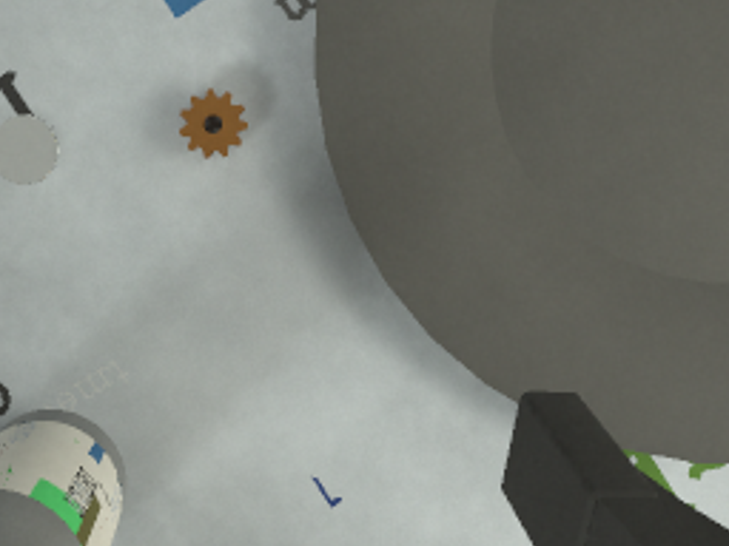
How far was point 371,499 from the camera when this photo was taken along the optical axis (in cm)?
32.8

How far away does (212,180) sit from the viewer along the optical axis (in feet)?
1.013

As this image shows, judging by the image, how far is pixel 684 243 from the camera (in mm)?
328

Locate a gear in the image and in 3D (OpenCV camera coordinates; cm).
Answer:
(203, 115), at (-5.1, -5.1, 29.5)

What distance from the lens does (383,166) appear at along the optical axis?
30.2 cm

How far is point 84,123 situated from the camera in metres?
0.301

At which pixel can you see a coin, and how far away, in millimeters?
[24,149], 297 millimeters

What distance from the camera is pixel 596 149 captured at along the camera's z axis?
320 mm

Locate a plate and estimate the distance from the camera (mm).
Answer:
(724, 21), 321 mm

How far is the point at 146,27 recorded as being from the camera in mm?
300
